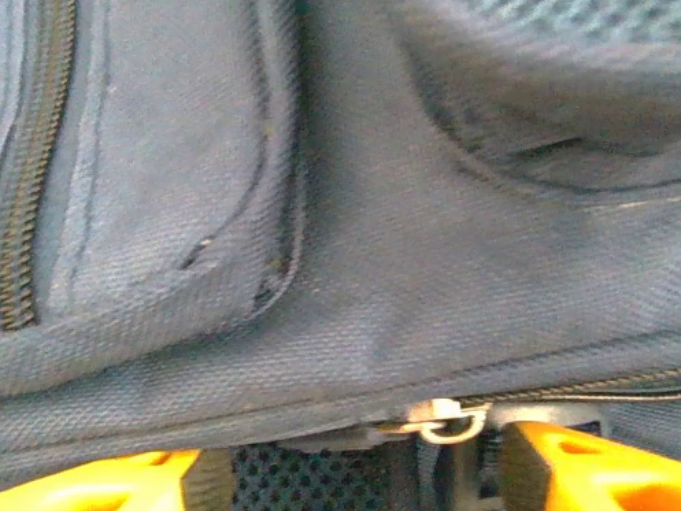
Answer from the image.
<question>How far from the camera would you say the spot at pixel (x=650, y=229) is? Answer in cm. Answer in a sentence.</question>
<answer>The spot at pixel (x=650, y=229) has a depth from the camera of 7.7 centimeters.</answer>
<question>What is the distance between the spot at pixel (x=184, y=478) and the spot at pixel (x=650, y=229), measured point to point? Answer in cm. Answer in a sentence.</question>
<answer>The distance separating the spot at pixel (x=184, y=478) and the spot at pixel (x=650, y=229) is roughly 7.6 centimeters.</answer>
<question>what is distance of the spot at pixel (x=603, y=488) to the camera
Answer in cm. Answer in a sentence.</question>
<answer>In camera coordinates, the spot at pixel (x=603, y=488) has a depth of 6.8 centimeters.</answer>
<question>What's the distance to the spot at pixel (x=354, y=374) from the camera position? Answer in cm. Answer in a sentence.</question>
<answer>The spot at pixel (x=354, y=374) sits 8.5 centimeters from the camera.</answer>
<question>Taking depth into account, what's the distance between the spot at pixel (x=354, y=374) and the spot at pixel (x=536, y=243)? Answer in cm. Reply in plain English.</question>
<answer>Straight-line distance, the spot at pixel (x=354, y=374) to the spot at pixel (x=536, y=243): 3.4 centimeters.</answer>
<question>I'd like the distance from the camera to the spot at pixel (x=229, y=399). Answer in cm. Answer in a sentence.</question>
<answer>The range from the camera to the spot at pixel (x=229, y=399) is 8.4 centimeters.</answer>
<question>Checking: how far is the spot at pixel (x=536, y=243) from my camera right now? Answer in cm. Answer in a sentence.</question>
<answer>From the lens, the spot at pixel (x=536, y=243) is about 7.9 centimeters away.</answer>
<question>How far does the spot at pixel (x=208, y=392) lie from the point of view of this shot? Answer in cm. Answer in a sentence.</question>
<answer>Along the camera's viewing axis, the spot at pixel (x=208, y=392) is 8.3 centimeters out.</answer>
